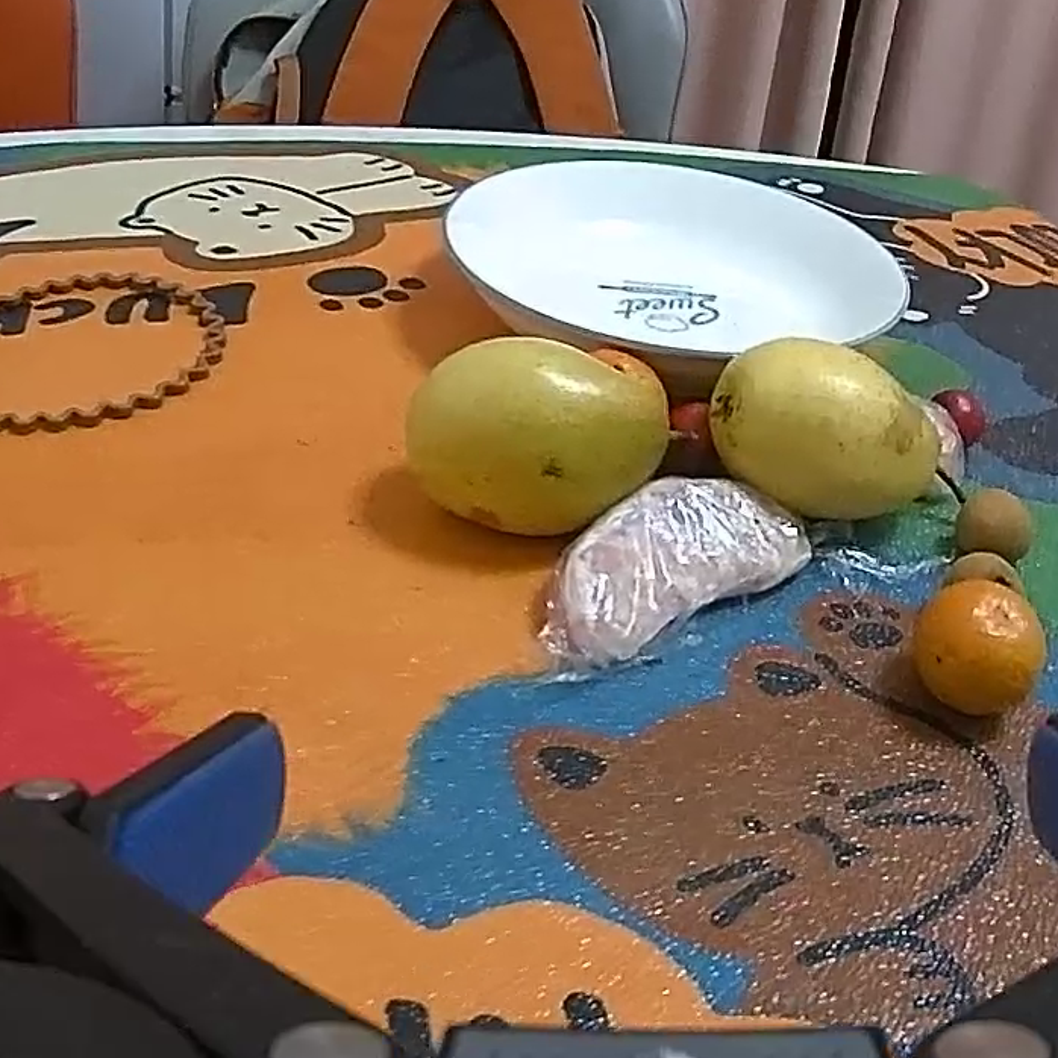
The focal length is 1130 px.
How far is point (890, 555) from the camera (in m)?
0.390
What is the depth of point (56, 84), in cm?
100.5
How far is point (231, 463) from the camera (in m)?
0.376
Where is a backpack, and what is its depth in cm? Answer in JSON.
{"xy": [500, 49], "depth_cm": 93.5}
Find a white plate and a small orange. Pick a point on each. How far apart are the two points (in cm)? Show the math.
White plate: pixel (685, 267), depth ≈ 54.7 cm
Small orange: pixel (979, 637), depth ≈ 31.0 cm
Offset in the image plane ≈ 16.3 cm
Depth offset = 54.7 - 31.0 = 23.7 cm
Distance = √(offset in the image plane² + depth offset²) = √(16.3² + 23.7²) = 28.8 cm
